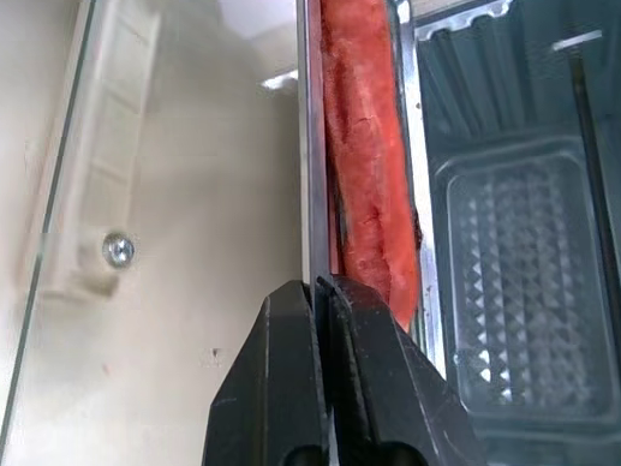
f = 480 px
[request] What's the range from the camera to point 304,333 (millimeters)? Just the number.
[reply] 71
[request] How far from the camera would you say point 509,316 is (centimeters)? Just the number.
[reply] 38.0
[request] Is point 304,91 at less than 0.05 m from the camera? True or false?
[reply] False.
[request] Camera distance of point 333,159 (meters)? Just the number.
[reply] 0.104
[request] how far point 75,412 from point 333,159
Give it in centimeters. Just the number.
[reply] 11.9
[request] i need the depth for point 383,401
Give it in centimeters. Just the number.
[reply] 6.0
